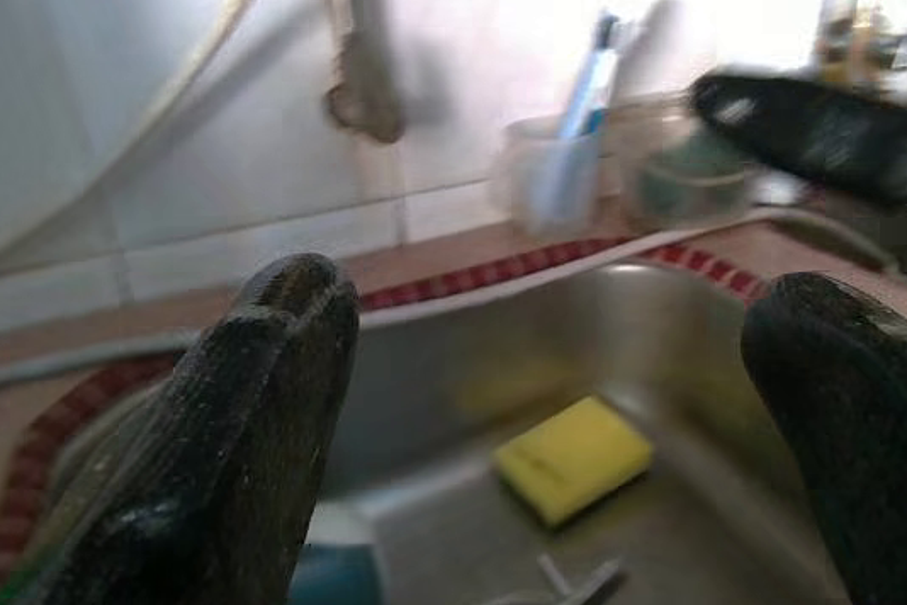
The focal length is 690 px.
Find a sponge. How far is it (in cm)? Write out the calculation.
Location: (573, 456)
Opposite edges: (516, 496), (628, 423)
Span in pixels = sqrt((628 - 516)^2 + (496 - 423)^2) = 134 px
Actual span: about 9.9 cm
Distance = focal length * actual span / span in pixels = 690 * 9.9 / 134 = 51.0 cm
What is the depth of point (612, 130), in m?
0.491
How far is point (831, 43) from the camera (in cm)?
64.7
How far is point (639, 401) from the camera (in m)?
0.522
